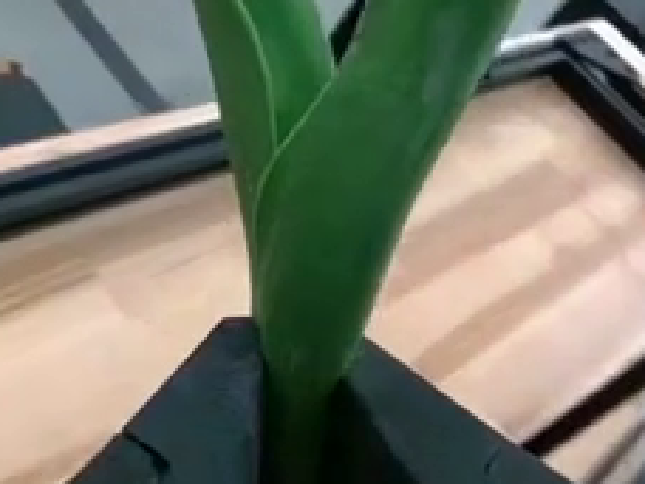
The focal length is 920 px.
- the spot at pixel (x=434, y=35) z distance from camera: 3.6 inches
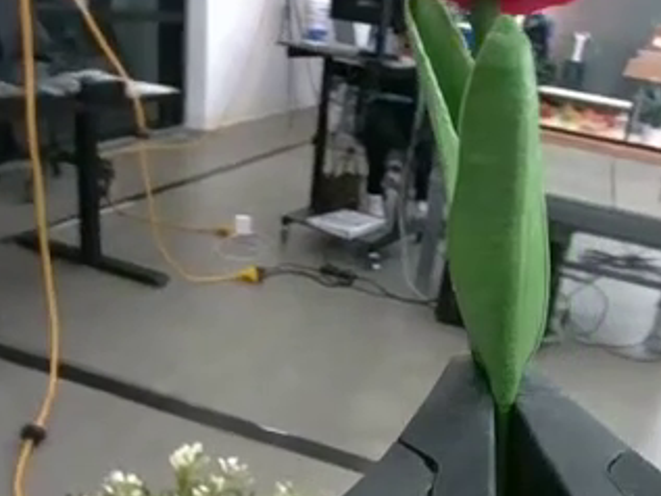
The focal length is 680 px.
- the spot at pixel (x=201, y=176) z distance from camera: 172.5 inches
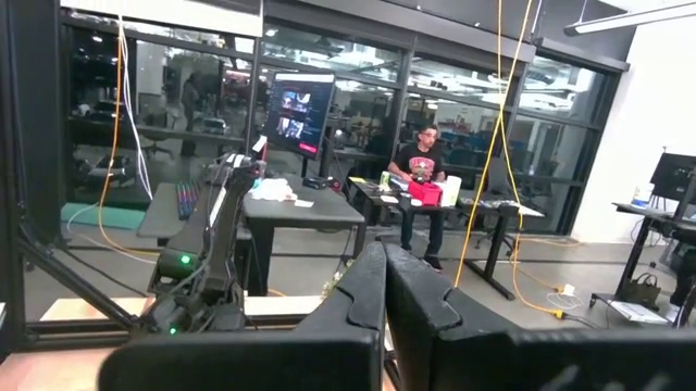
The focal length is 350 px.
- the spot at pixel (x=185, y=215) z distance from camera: 49.0 inches
